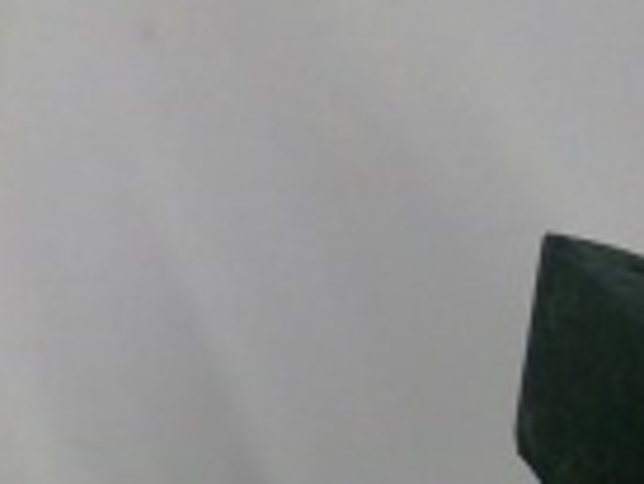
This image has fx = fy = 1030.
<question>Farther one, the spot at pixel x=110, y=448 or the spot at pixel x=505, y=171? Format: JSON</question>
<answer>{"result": "spot at pixel x=505, y=171"}</answer>
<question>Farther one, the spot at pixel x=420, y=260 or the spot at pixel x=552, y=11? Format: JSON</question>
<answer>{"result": "spot at pixel x=552, y=11"}</answer>
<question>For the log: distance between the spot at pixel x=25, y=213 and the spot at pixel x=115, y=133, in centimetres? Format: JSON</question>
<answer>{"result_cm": 3.0}</answer>
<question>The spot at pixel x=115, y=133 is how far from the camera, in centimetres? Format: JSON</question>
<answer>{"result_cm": 24.6}</answer>
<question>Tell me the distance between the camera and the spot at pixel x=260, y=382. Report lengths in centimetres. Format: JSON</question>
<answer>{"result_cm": 22.4}</answer>
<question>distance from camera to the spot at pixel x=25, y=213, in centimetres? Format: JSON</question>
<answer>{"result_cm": 23.4}</answer>
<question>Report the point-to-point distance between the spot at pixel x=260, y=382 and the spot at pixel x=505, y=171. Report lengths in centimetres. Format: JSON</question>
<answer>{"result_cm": 8.1}</answer>
